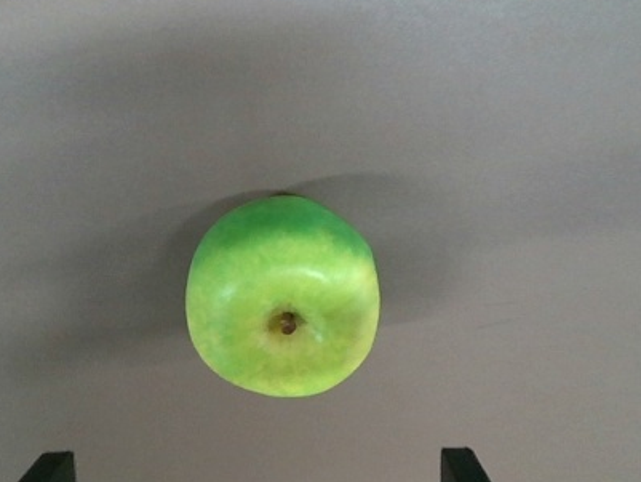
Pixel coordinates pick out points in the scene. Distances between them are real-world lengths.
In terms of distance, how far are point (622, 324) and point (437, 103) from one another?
14.7 centimetres

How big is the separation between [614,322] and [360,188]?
14.5 cm

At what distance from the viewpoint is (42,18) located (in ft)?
0.828

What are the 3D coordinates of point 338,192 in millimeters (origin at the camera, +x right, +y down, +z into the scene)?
(8, -22, 283)

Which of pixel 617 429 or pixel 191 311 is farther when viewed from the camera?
pixel 617 429

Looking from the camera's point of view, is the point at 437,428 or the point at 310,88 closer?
the point at 310,88

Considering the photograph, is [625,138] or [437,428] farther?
[437,428]

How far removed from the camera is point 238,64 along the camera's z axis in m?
0.262

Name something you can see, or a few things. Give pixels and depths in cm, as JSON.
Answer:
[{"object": "apple", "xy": [283, 298], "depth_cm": 23.4}]

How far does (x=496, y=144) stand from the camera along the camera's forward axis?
0.277 meters

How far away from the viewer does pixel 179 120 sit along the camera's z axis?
269 mm

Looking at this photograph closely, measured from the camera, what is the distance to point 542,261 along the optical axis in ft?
0.977

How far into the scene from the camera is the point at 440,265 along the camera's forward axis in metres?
0.297

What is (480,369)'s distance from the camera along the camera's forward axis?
0.318 m

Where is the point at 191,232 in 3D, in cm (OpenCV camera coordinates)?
(-6.1, -0.4, 28.9)

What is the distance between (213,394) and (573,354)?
0.605ft

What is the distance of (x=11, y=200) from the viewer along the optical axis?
28.0 cm

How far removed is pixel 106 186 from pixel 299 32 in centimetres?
11.1
